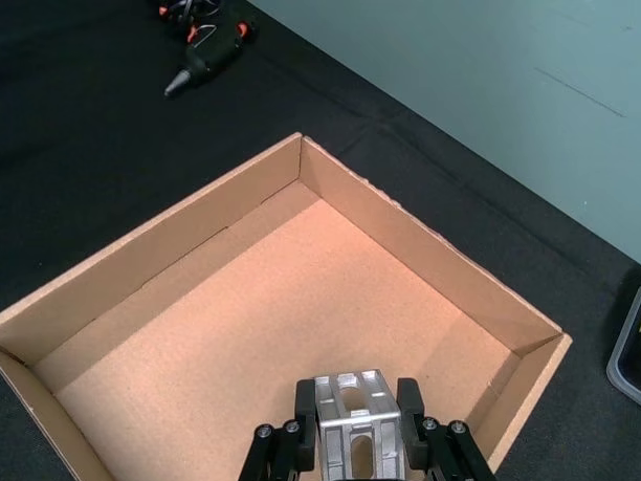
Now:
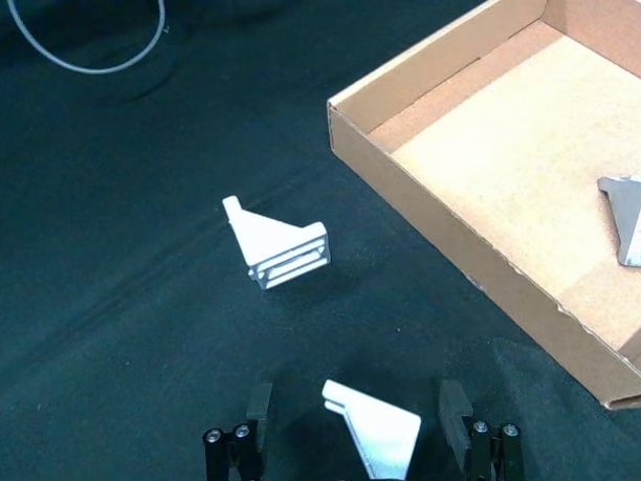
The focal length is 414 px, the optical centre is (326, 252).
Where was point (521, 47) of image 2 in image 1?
[273, 213]
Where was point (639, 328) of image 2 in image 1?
out of view
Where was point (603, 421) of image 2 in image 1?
out of view
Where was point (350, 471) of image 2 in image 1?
out of view
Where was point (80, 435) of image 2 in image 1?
out of view
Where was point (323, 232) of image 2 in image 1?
out of view
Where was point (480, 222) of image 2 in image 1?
[180, 458]
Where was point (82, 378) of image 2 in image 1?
out of view
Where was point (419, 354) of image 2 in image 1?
out of view
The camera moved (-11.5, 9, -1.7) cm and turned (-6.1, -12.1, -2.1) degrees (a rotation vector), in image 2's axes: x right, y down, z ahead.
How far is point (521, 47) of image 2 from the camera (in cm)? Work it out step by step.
Match in image 1: (273, 213)
Lens distortion: small
Corrected for the turn = (273, 213) rotated by (6.1, 12.1, 2.1) degrees = (363, 168)
Disparity in x = 363 - 521 = -158 px
Pixels from centre = 363 - 326 = 37 px
Depth = (focal length * move right - pixels from centre * move ahead) / disparity = (414 * (-11.5) - 37 * (-1.7)) / (-158) = (-4761 - (-62.9)) / (-158) = -4698.1 / (-158) = 29.7 cm
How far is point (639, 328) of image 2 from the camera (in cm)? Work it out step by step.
Match in image 1: out of view, so can't triangulate
Depth: about 19.9 cm
